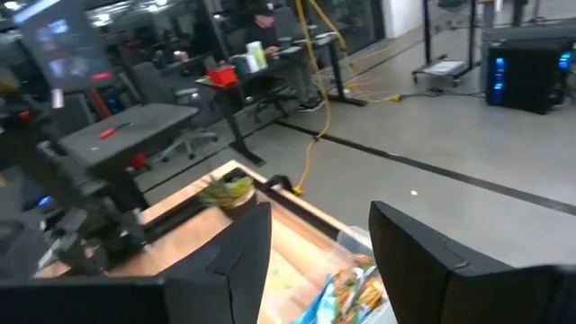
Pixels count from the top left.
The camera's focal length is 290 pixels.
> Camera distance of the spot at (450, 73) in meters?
3.01 m
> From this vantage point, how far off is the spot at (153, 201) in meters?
2.72 m
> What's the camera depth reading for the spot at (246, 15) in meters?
3.41 m
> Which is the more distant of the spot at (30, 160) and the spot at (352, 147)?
the spot at (352, 147)
